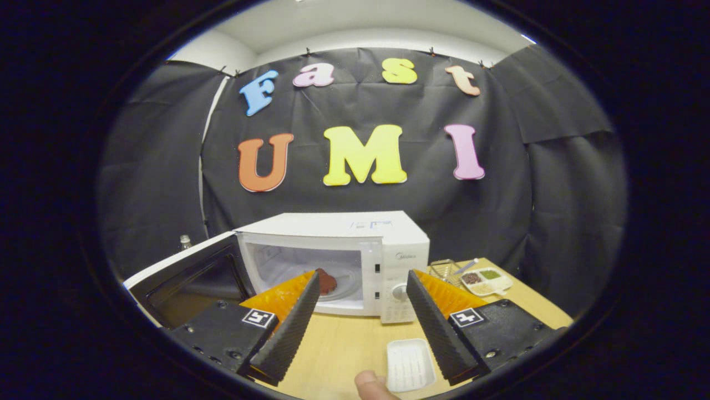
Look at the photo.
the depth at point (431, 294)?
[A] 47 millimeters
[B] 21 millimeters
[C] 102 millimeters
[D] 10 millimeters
[C]
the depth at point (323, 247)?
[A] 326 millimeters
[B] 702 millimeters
[A]
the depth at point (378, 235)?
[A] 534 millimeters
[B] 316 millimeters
[B]
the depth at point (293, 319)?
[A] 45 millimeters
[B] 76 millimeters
[B]
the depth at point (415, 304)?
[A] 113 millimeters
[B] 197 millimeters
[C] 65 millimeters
[A]
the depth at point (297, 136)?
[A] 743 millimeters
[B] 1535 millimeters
[A]
